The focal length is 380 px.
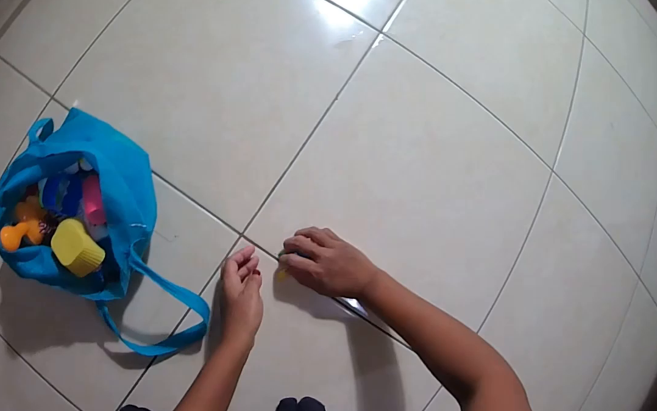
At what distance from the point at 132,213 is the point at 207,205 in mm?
133

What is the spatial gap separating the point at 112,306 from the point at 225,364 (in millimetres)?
222

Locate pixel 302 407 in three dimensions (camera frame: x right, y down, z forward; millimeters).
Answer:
(-24, 291, 489)

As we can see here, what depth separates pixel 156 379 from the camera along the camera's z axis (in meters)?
0.465

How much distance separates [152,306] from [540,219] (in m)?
0.651

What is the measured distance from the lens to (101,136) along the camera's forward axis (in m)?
0.411

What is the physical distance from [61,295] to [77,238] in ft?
0.571

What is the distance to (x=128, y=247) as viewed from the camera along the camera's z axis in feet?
1.281

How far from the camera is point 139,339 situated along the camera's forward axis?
479mm

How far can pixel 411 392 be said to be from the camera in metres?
0.533

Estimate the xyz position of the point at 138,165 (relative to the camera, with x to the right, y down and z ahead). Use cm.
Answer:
(-24.3, -5.2, 43.7)

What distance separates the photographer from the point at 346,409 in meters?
0.515

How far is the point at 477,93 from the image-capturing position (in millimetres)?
590

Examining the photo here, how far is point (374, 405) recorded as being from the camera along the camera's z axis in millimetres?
525

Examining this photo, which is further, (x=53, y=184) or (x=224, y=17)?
(x=224, y=17)

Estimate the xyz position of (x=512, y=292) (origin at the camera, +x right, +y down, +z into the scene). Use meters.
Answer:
(0.321, 0.144, 0.576)

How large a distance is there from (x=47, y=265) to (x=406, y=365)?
1.730ft

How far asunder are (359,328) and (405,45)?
453 mm

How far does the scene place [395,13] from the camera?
58.7 centimetres
